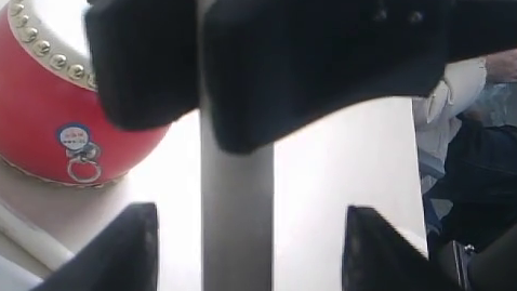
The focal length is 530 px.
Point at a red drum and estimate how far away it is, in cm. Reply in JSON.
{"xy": [32, 103], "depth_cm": 31.5}
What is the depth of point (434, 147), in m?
1.107
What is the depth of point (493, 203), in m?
1.226
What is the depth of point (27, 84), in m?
0.312
